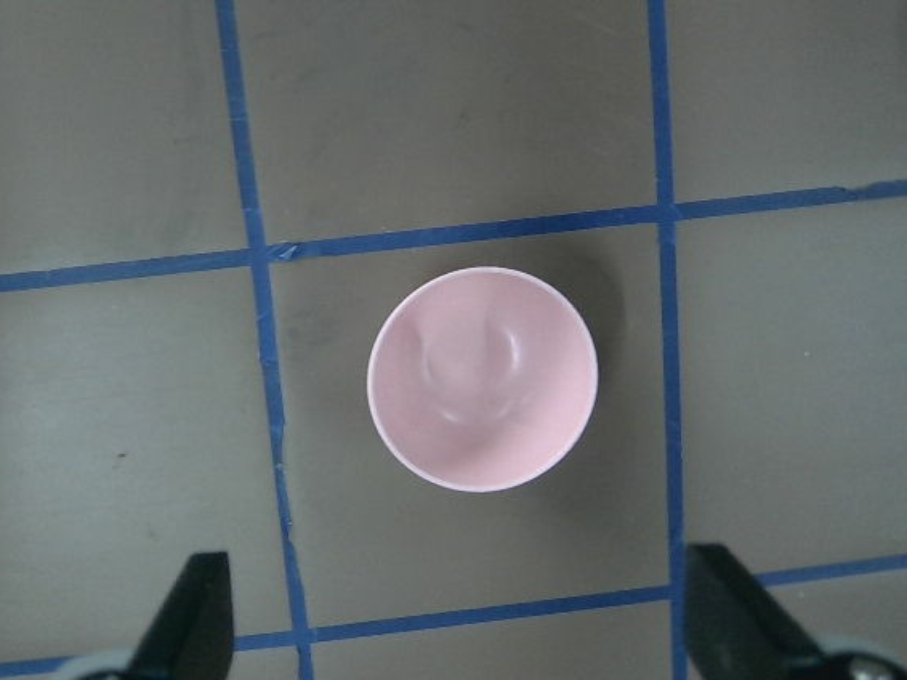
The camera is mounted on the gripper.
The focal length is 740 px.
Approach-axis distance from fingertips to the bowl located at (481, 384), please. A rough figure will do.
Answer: 27 cm
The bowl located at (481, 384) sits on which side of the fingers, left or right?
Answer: right
